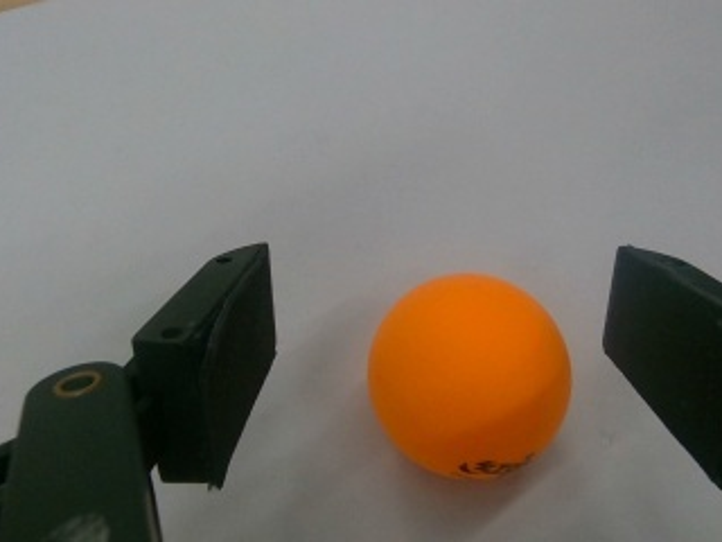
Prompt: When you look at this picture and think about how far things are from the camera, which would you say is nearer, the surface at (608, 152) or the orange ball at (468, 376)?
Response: orange ball at (468, 376)

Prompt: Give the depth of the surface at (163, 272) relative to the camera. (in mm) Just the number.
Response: 135

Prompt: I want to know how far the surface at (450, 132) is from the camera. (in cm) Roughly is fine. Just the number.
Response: 17

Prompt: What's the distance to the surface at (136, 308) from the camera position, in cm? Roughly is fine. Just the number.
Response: 13

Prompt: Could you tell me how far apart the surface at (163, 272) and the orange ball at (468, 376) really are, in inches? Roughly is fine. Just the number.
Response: 4

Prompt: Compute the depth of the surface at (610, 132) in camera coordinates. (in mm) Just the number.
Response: 167

